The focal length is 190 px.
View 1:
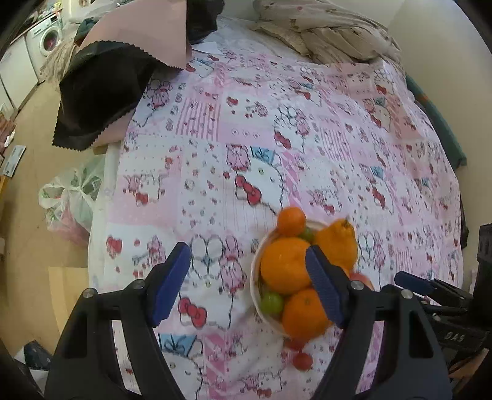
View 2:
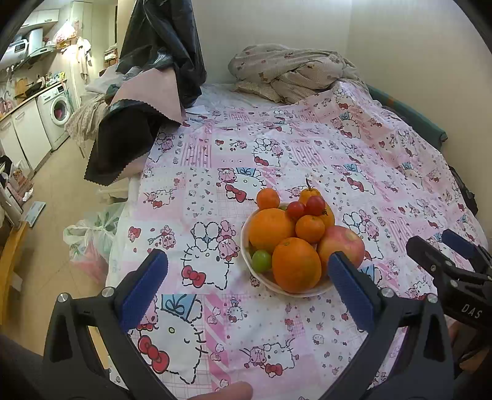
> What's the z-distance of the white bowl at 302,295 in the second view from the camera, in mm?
242
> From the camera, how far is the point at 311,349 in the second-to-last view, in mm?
229
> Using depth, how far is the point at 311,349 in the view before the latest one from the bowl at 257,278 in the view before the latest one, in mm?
173
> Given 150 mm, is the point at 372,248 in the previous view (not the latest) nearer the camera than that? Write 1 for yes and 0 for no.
0
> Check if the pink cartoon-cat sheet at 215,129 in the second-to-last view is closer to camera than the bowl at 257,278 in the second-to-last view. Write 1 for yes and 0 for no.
0
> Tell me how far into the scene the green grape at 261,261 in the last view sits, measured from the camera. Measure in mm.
270
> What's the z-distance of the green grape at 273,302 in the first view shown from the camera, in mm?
219
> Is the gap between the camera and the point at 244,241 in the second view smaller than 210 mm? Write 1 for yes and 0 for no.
0
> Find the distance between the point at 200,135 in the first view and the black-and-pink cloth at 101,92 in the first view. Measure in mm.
205
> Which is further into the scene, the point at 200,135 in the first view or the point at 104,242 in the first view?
point at 200,135 in the first view
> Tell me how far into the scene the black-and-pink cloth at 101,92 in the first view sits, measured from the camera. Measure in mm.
206
